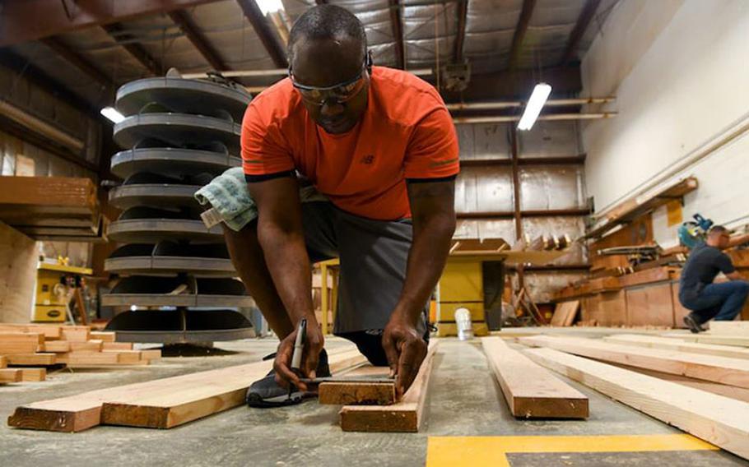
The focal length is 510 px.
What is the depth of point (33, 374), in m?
1.895
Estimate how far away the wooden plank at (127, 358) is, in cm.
246.3
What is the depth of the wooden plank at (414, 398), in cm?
108.0
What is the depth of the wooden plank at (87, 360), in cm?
234.4
